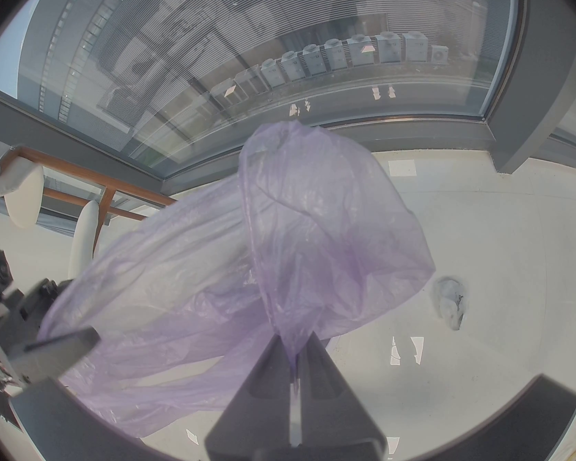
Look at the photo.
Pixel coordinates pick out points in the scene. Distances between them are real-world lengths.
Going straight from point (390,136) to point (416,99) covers 130 millimetres.
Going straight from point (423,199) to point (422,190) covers 25 millimetres.
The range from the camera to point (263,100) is 433 millimetres.
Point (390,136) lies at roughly 409 millimetres from the camera.
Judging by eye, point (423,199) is 393 millimetres from the camera.
